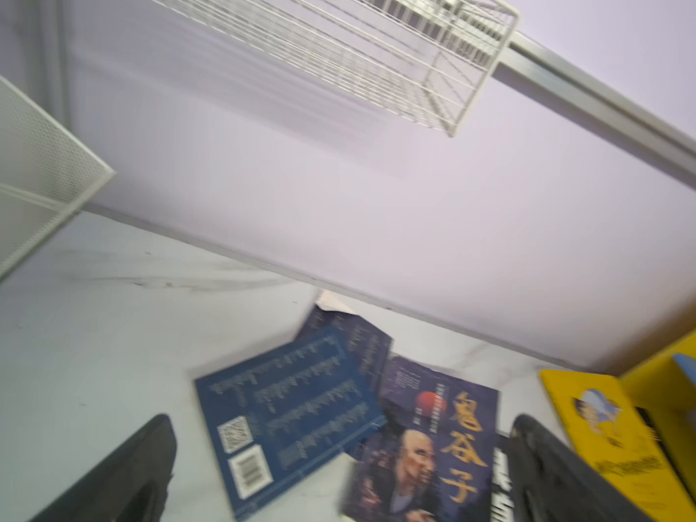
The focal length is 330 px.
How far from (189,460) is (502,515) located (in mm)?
353

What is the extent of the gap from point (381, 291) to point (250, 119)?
34.5cm

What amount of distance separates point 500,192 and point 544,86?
5.69 inches

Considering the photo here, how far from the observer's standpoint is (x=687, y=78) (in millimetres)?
379

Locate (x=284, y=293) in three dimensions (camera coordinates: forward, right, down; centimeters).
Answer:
(50.2, -9.6, 4.5)

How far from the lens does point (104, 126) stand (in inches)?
16.93

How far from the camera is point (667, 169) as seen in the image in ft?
1.492

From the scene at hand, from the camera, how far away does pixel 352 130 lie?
0.429 meters

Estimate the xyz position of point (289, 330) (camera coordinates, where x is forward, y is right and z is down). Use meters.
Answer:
(0.464, -0.081, 0.089)

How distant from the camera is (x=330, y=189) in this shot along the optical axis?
1.583ft

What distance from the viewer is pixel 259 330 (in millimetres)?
443

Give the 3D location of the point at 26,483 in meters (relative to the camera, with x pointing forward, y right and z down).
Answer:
(0.267, -0.252, 0.163)

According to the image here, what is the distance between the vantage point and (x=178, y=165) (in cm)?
46.3

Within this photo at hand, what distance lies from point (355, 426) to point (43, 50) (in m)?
0.520

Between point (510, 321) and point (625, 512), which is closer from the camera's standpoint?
point (625, 512)

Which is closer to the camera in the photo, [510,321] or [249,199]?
[249,199]

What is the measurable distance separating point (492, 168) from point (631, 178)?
19.7 centimetres

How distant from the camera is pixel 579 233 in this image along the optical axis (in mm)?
524

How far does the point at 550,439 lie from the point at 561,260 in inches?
22.33

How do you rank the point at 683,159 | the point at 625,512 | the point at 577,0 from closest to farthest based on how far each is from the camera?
the point at 625,512 < the point at 577,0 < the point at 683,159

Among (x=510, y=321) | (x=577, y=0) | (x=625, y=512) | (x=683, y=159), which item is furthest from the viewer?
(x=510, y=321)

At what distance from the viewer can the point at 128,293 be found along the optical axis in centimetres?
40.3
